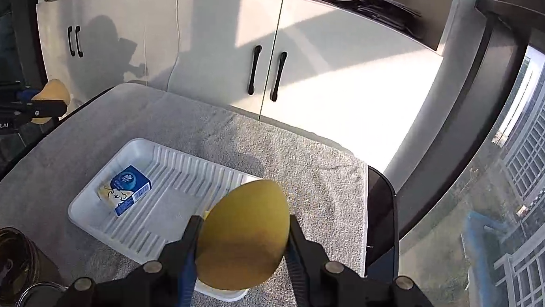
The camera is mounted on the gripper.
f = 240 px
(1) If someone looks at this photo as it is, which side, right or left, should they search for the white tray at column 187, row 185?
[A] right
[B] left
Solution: B
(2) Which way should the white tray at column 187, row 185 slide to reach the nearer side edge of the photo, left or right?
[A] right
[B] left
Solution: B
